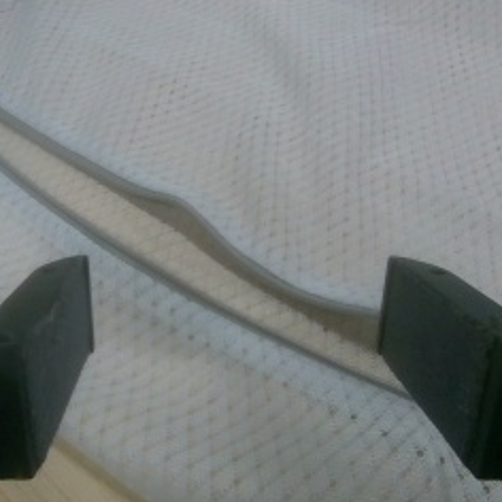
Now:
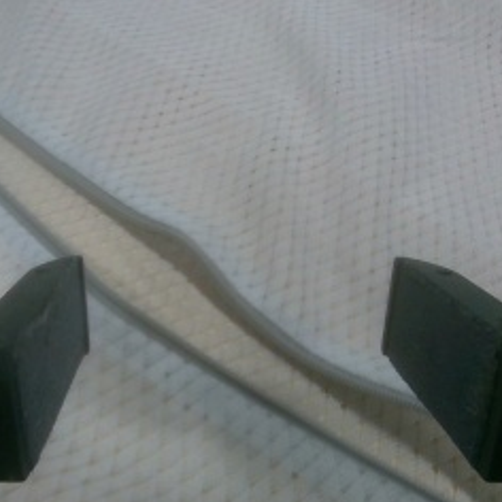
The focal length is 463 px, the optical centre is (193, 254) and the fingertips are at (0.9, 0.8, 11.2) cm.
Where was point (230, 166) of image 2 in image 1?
[218, 143]
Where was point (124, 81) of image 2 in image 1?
[122, 81]
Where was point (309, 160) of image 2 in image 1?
[287, 134]
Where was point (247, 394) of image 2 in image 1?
[242, 323]
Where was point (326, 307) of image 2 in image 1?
[307, 251]
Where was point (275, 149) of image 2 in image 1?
[256, 126]
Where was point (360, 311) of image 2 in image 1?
[337, 253]
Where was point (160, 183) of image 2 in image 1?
[158, 162]
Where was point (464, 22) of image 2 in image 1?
[422, 6]
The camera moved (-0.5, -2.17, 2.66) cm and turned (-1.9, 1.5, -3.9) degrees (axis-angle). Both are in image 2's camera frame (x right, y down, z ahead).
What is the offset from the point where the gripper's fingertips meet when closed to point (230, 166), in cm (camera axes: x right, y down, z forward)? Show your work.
In image 1: (218, 143)
Lens distortion: small
Corrected for the turn = (218, 143) rotated by (1.9, -1.5, 3.9) degrees = (214, 128)
Disparity in y = 128 - 166 = -38 px
Pixels from centre = 128 - 254 = -126 px
Depth = (focal length * move down - pixels from centre * move ahead) / disparity = (463 * (-2.17) - (-126) * 2.66) / (-38) = (-1004.71 - (-335.16)) / (-38) = -669.55 / (-38) = 17.6 cm
Right of the camera = (x - centre x) * depth / focal length = (230 - 193) * 17.6 / 463 = 1.4 cm
Down from the camera = (y - centre y) * depth / focal length = (166 - 254) * 17.6 / 463 = -3.3 cm
Offset = (right, down, depth) - fingertips = (1.4, -3.3, 17.6) - (0.9, 0.8, 11.2) = (0.5, -4.1, 6.4) cm
If I closed now, would that point be between the fingertips? no
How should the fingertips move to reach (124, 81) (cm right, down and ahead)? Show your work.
In image 1: (122, 81)
Lens distortion: small
Corrected for the turn = (122, 81) rotated by (1.9, -1.5, 3.9) degrees = (121, 58)
Disparity in y = 58 - 81 = -23 px
Pixels from centre = 58 - 254 = -196 px
Depth = (focal length * move down - pixels from centre * move ahead) / disparity = (463 * (-2.17) - (-196) * 2.66) / (-23) = (-1004.71 - (-521.36)) / (-23) = -483.35 / (-23) = 21.0 cm
Right of the camera = (x - centre x) * depth / focal length = (124 - 193) * 21.0 / 463 = -3.1 cm
Down from the camera = (y - centre y) * depth / focal length = (81 - 254) * 21.0 / 463 = -7.8 cm
Offset = (right, down, depth) - fingertips = (-3.1, -7.8, 21.0) - (0.9, 0.8, 11.2) = (-4.0, -8.6, 9.8) cm
If I closed now, would that point be between the fingertips? no
